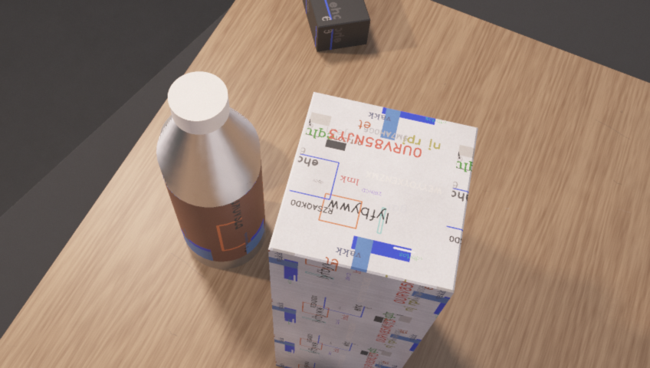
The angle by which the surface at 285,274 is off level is 90°.
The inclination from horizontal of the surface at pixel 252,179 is 90°.
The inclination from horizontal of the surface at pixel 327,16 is 0°.
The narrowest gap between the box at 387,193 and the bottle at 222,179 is 3 centimeters.
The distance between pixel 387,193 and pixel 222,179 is 12 centimeters.
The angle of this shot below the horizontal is 63°.
